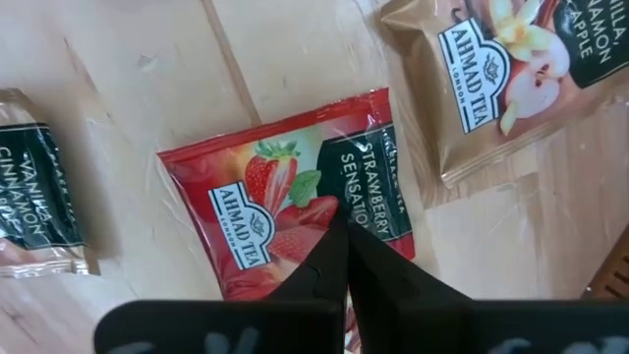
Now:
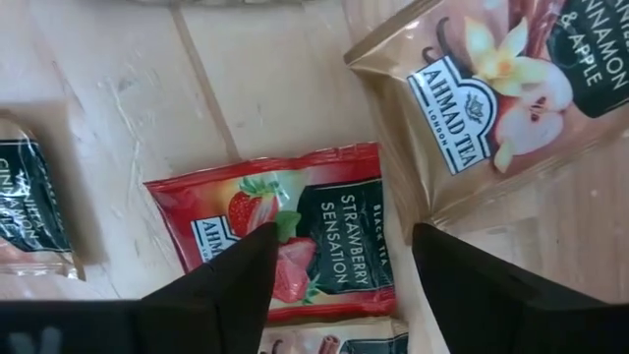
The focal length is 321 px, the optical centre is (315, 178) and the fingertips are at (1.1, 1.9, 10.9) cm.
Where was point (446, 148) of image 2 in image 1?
[463, 106]
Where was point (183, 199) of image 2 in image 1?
[198, 168]
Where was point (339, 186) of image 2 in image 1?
[356, 136]
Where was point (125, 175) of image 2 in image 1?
[141, 156]
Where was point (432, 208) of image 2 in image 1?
[443, 167]
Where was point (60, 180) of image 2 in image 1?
[71, 168]
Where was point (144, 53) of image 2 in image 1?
[164, 29]
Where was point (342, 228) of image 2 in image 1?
[362, 178]
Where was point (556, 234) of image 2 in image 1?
[553, 186]
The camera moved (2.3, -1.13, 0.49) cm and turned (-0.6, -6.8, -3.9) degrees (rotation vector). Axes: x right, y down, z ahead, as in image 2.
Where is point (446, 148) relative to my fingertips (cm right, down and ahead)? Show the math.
Match in image 1: (463, 106)
Lens distortion: small
Corrected for the turn = (463, 106) rotated by (0.6, 6.8, 3.9) degrees = (518, 110)
Shift in x = 518 - 446 = 72 px
Pixels from centre = 518 - 315 = 203 px
Depth = (focal length · move right - pixels from centre · move ahead) / shift = (321 · 2.3 - 203 · 0.49) / 72 = (738.3 - 99.47) / 72 = 638.83 / 72 = 8.9 cm
Right of the camera = (x - centre x) · depth / focal length = (446 - 315) · 8.9 / 321 = 3.6 cm
Down from the camera = (y - centre y) · depth / focal length = (148 - 178) · 8.9 / 321 = -0.8 cm
Offset = (right, down, depth) - fingertips = (3.6, -0.8, 8.9) - (1.1, 1.9, 10.9) = (2.5, -2.7, -2.0) cm
Between the fingers? no
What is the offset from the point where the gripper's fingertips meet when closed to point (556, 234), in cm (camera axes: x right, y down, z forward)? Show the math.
Match in image 1: (553, 186)
Lens distortion: small
Corrected for the turn = (553, 186) rotated by (0.6, 6.8, 3.9) degrees = (617, 203)
Shift in x = 617 - 556 = 61 px
Pixels from centre = 617 - 315 = 302 px
Depth = (focal length · move right - pixels from centre · move ahead) / shift = (321 · 2.3 - 302 · 0.49) / 61 = (738.3 - 147.98) / 61 = 590.32 / 61 = 9.7 cm
Right of the camera = (x - centre x) · depth / focal length = (556 - 315) · 9.7 / 321 = 7.3 cm
Down from the camera = (y - centre y) · depth / focal length = (234 - 178) · 9.7 / 321 = 1.7 cm
Offset = (right, down, depth) - fingertips = (7.3, 1.7, 9.7) - (1.1, 1.9, 10.9) = (6.2, -0.2, -1.2) cm
Between the fingers? no
